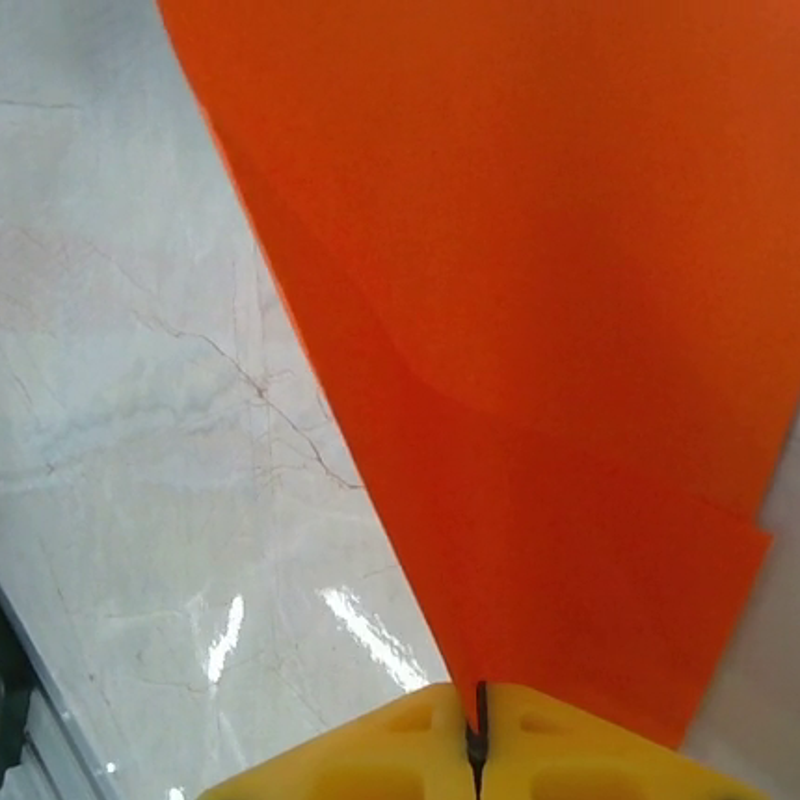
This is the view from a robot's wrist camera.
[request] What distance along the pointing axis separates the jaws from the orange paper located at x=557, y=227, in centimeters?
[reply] 3.9 cm from the fingertips.
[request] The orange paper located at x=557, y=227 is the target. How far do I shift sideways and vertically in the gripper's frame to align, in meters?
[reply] The alignment correction needed for the orange paper located at x=557, y=227 in the gripper's frame is 0.011 m right and 0.055 m up.
